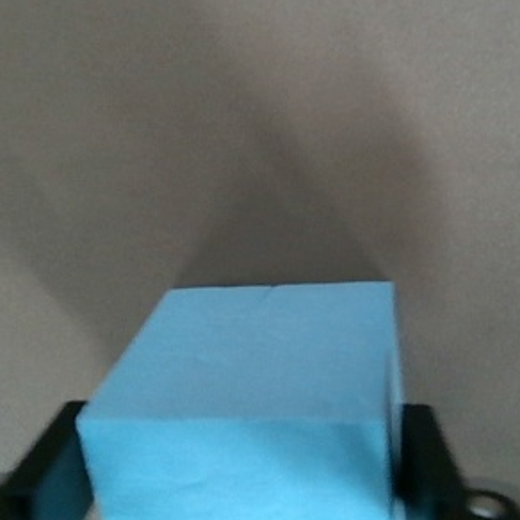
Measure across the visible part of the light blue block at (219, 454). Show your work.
Actual size ~ 5.8 cm
Endpoints: (85, 459), (391, 448)
Size in the image = sqrt((391 - 85)**2 + (459 - 448)**2) = 306 px
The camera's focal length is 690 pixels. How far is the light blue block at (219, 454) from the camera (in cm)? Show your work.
Distance from the camera = focal length * actual size / size in the image = 690 * 5.8 / 306 = 13.1 cm
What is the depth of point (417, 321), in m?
0.180
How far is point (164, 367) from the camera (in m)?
0.143
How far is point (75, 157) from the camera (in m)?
0.180
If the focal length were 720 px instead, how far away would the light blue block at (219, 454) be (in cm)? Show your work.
Distance from the camera = focal length * actual size / size in the image = 720 * 5.8 / 306 = 13.6 cm
